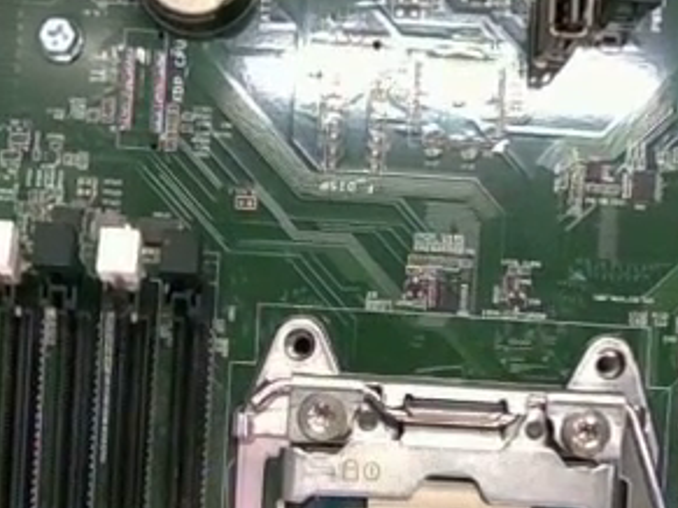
From the camera, how far is the spot at pixel 208,287? Measure in inches.
6.6
Compute the depth of the spot at pixel 511,92 in camera coordinates. Measure in inches.
6.8
What is the Euclidean distance between the spot at pixel 213,332 and the spot at pixel 208,287? Measure in inches.
0.3
How far away from the viewer does the spot at pixel 571,294 sit? Measure in inches.
6.6
